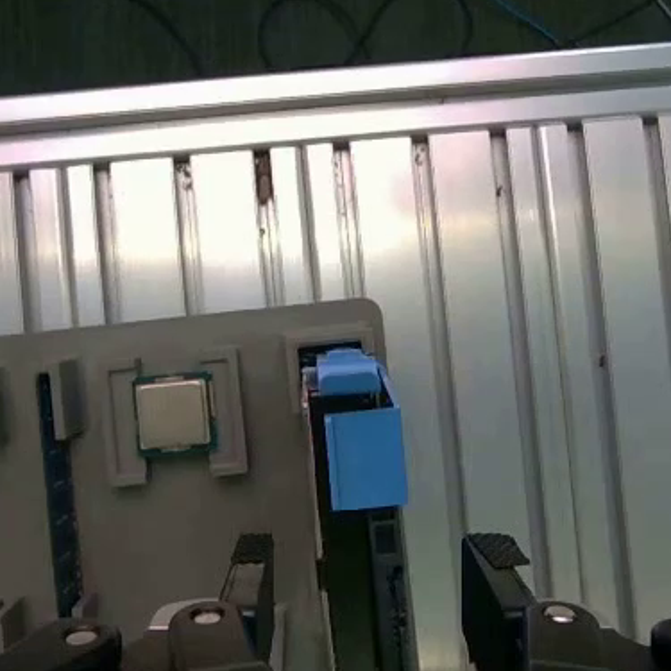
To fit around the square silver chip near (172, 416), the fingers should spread 3.4 cm.
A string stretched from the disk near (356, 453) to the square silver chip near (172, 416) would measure 15.8 cm.
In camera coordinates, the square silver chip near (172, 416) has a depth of 32.8 cm.
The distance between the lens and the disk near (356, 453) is 19.1 cm.
